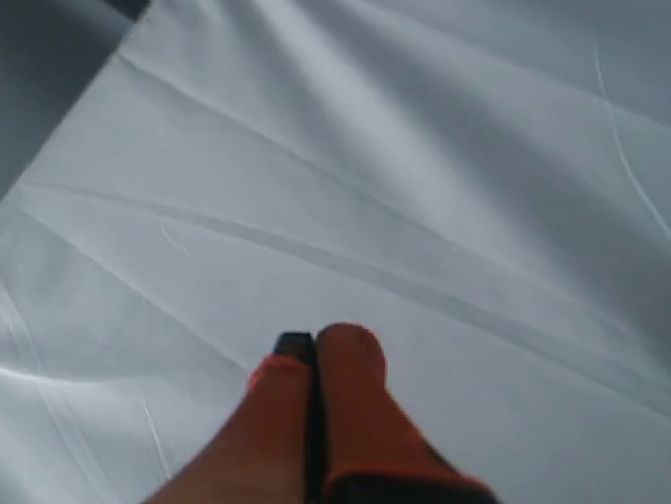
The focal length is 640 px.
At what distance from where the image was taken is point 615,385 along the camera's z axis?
0.72m

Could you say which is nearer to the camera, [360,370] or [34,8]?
[360,370]

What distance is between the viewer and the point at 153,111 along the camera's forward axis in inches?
32.08

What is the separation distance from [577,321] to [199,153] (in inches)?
19.29

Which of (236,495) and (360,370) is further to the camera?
(360,370)

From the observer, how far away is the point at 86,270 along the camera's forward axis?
77.7 cm

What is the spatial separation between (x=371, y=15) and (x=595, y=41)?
26.9 cm

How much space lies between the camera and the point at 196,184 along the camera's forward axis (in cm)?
79.1

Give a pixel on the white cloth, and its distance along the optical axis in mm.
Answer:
(451,116), 787 mm

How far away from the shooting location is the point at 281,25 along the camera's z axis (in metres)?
0.81

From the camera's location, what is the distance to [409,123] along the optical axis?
79.1 cm

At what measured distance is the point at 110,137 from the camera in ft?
2.65

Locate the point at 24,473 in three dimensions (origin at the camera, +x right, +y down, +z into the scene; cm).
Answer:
(-34.7, 24.5, 73.5)

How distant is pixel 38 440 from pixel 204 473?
76.2 centimetres

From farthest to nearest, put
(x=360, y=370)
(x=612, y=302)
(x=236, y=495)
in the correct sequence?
(x=612, y=302) > (x=360, y=370) > (x=236, y=495)

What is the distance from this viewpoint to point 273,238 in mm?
774

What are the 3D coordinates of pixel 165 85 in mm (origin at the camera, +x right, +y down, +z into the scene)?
(-221, -216, 819)

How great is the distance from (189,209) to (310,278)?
17.2cm
